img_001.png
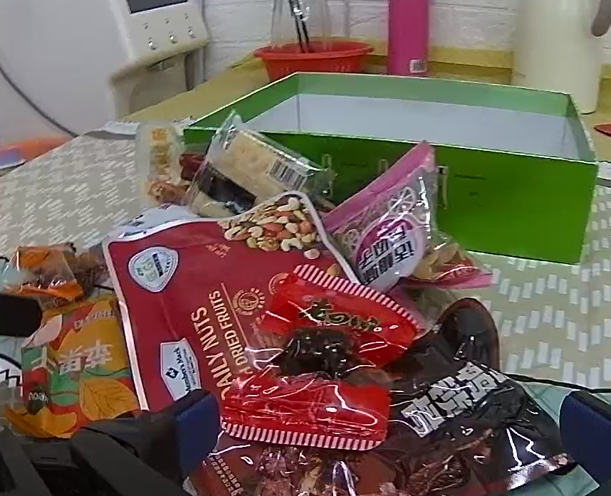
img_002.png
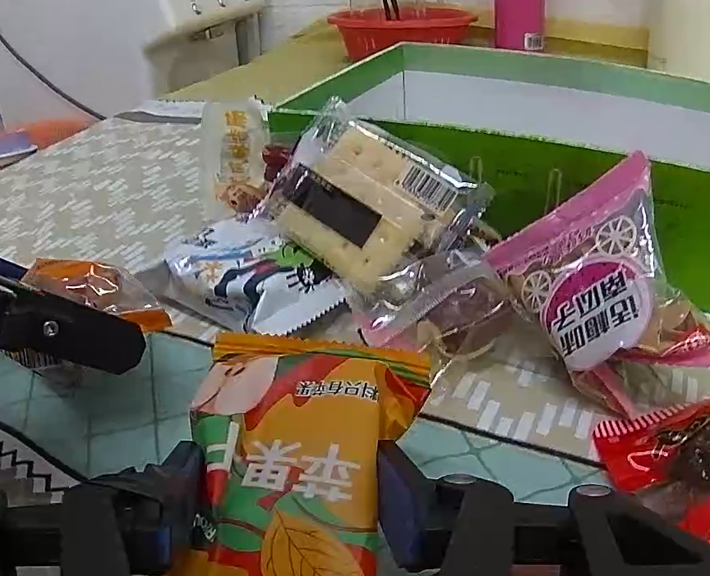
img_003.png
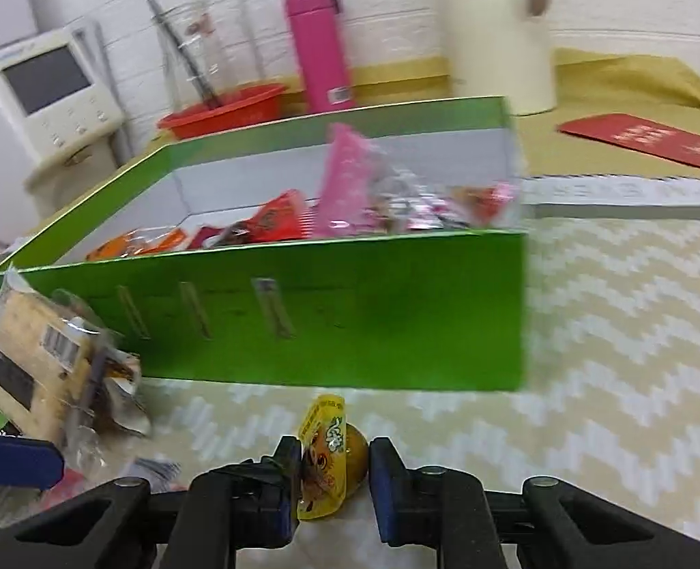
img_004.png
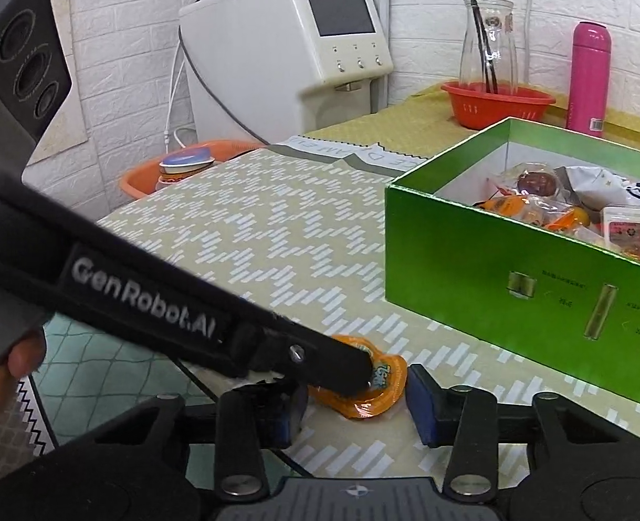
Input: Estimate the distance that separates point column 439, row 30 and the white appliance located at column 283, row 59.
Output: About 0.303 m, straight-line.
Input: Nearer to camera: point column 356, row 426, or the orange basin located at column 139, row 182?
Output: Should be point column 356, row 426.
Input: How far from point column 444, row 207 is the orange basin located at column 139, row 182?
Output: 0.694 m or so.
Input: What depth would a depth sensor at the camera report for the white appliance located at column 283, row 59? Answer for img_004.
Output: About 0.630 m from the camera.
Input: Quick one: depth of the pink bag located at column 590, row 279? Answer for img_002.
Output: Its depth is about 0.207 m.
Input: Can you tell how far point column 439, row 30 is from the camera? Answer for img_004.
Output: Its depth is about 0.638 m.
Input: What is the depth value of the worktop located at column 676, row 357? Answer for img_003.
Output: The camera is 0.179 m from the worktop located at column 676, row 357.
